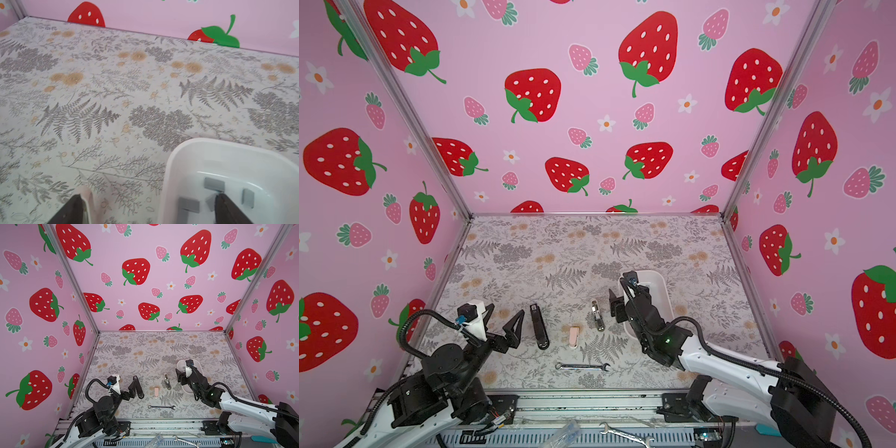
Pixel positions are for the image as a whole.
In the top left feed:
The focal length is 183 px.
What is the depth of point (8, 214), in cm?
24.9
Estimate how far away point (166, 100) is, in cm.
37.8
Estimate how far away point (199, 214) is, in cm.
23.7
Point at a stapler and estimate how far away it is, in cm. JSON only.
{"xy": [90, 205], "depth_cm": 19.9}
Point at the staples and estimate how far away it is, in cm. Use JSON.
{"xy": [214, 184], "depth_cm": 25.8}
